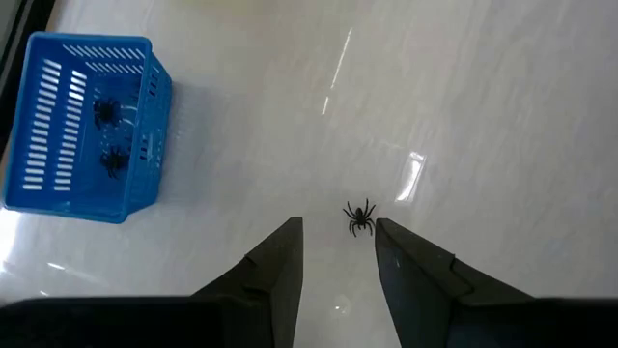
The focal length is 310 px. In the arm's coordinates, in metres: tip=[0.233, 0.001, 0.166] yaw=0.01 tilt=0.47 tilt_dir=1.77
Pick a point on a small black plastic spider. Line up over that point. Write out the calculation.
Small black plastic spider: at (360, 217)
Where the gripper would land: (342, 220)
Offset right in the image ≈ 0.016 m
Offset up in the image ≈ 0.003 m
Image right, in the arm's axes = (cos(yaw), sin(yaw)) = (cos(0.01), sin(0.01)) = (1.000, 0.010)
Image up, in the arm's axes = (-sin(yaw), cos(yaw)) = (-0.010, 1.000)
Move = offset right * image right + offset up * image up = 0.016 * (1.000, 0.010) + 0.003 * (-0.010, 1.000) = (0.016, 0.003) m
Target = tip + move = (0.233, 0.001) + (0.016, 0.003) = (0.249, 0.004) m
Distance to move = sqrt(0.016^2 + 0.003^2) = 0.016 m
Lined up before the move (within 0.02 m)? 0.016 < 0.02, so yes
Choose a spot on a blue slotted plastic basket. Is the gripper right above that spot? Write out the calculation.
Blue slotted plastic basket: at (53, 126)
Where the gripper would land: (342, 220)
Offset right in the image ≈ -0.264 m
Offset up in the image ≈ 0.087 m
Image right, in the arm's axes = (cos(yaw), sin(yaw)) = (cos(0.01), sin(0.01)) = (1.000, 0.010)
Image up, in the arm's axes = (-sin(yaw), cos(yaw)) = (-0.010, 1.000)
Move = offset right * image right + offset up * image up = -0.264 * (1.000, 0.010) + 0.087 * (-0.010, 1.000) = (-0.265, 0.084) m
Target = tip + move = (0.233, 0.001) + (-0.265, 0.084) = (-0.032, 0.085) m
Distance to move = sqrt((-0.265)^2 + 0.084^2) = 0.278 m
Lined up (within 0.02 m)? 0.278 >= 0.02, so no
